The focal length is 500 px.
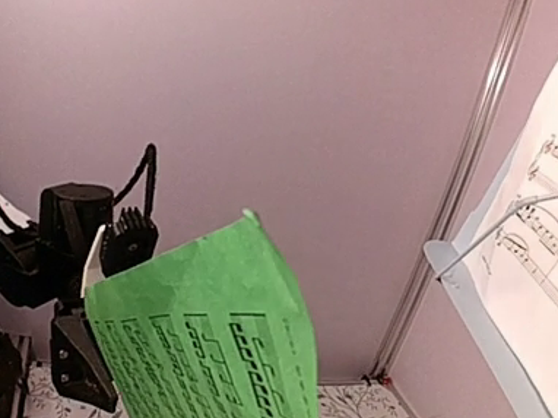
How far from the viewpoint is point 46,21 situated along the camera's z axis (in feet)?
2.079

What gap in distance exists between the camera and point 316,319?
97.4 cm

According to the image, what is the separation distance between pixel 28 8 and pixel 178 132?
302mm

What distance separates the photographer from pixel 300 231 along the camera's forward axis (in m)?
0.889

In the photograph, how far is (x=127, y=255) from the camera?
0.350 meters

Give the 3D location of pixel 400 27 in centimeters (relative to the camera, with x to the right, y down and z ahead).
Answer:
(20.6, -31.1, 79.6)

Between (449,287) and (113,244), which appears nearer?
(449,287)

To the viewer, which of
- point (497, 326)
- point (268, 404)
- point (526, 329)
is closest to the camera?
point (268, 404)

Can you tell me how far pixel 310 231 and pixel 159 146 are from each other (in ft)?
1.016

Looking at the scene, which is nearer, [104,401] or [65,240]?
[104,401]

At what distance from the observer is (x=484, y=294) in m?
0.301

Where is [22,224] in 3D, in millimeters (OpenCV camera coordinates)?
(-271, 17, 481)

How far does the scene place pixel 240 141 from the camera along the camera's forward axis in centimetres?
79.3

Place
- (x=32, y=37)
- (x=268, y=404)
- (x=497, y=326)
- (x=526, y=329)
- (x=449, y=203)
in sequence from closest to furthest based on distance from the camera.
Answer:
(x=268, y=404) < (x=526, y=329) < (x=497, y=326) < (x=32, y=37) < (x=449, y=203)

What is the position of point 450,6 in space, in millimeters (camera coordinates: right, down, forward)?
(304, -364, 807)

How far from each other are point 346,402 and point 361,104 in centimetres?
55.9

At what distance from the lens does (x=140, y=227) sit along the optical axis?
0.342 meters

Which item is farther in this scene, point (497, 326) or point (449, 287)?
point (449, 287)

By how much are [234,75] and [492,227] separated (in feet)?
1.733

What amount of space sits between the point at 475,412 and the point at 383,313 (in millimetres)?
301

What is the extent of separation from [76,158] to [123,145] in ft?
0.251

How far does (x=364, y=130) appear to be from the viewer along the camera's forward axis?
2.791 feet

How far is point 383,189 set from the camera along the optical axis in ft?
2.977
